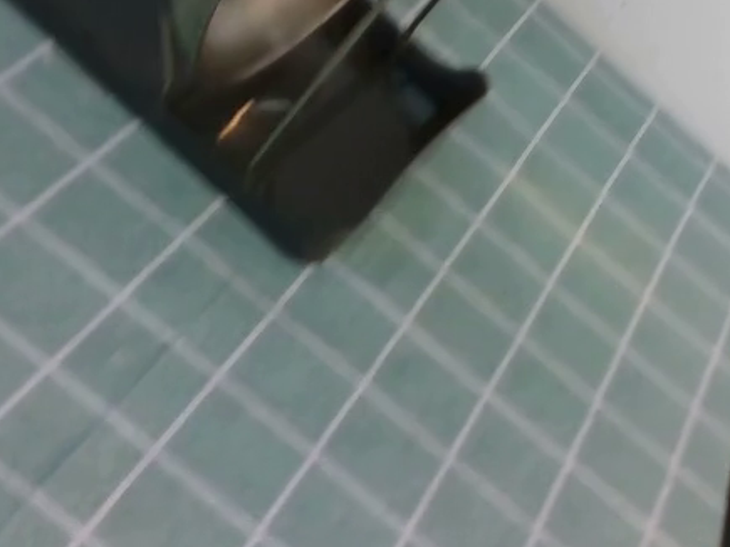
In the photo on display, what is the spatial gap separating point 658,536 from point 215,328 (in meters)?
0.22

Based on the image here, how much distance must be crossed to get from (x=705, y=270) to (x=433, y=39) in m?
0.19

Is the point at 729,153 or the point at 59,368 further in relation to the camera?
the point at 729,153

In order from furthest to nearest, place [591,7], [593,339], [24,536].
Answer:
[591,7] > [593,339] > [24,536]

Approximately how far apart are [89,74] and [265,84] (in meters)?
0.08

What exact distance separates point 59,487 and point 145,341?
62mm

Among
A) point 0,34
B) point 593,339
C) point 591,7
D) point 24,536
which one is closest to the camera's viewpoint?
point 24,536

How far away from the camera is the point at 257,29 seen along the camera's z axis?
0.42 m

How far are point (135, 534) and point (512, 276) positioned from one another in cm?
21.8

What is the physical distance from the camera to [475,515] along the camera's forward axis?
0.41 m

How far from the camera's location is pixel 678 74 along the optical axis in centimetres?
58.5

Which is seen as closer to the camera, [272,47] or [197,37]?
[197,37]

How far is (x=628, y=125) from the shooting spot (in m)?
0.58

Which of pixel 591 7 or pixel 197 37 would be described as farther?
pixel 591 7

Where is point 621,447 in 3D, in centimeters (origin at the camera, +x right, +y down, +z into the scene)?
(11.8, 8.0, 46.7)

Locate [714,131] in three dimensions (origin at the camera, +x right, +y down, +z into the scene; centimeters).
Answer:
(20.6, -8.4, 59.6)

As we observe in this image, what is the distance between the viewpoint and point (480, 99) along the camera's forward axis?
1.629 ft

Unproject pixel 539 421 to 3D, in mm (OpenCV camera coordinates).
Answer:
(78, 66, 452)

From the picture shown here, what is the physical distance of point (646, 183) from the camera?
56.1 centimetres

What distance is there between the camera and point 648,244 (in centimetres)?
53.9

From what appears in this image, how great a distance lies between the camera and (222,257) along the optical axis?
1.362ft

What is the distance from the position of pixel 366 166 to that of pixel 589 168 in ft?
0.46

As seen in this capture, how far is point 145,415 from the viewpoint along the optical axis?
371 mm
